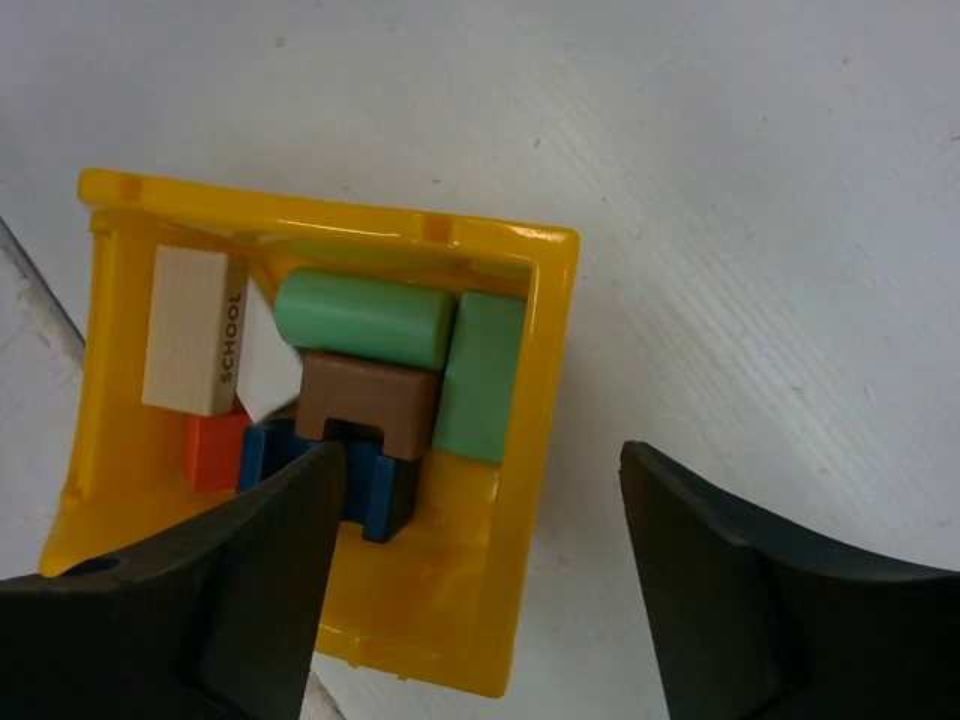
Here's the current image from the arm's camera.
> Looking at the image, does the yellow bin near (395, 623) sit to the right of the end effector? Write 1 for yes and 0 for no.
0
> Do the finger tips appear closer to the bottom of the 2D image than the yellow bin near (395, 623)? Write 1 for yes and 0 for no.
0
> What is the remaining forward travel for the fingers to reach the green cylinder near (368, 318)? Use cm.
4.6 cm
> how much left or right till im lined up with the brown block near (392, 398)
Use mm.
Left: 29 mm
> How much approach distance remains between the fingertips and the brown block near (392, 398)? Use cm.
2.8 cm
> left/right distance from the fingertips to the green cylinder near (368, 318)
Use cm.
Left: 3.7 cm
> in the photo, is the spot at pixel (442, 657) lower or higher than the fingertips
Lower
